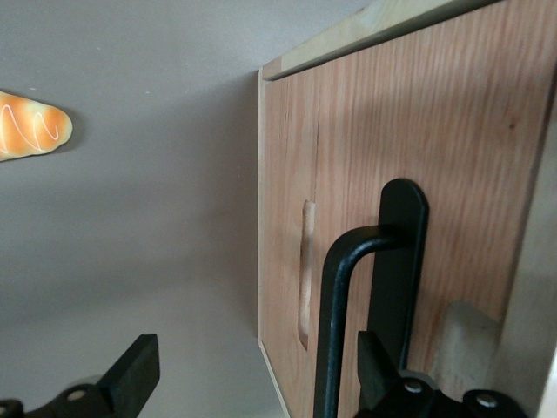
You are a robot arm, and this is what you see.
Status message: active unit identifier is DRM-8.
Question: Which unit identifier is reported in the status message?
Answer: The reported unit identifier is DRM-8.

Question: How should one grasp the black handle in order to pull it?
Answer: One should close the grip around the raised bar and pull steadily away from the wooden panel.

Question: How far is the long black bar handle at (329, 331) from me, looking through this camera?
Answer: 14.9 cm.

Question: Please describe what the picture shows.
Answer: The picture shows a light wooden cabinet with a black bar handle and a slot-shaped cutout, an orange bread-like item with white lines on a grey surface, and two dark gripper fingers at the lower edge.

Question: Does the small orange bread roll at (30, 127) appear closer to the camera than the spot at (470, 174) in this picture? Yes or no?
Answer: No.

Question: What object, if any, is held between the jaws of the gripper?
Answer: No object is visibly held.

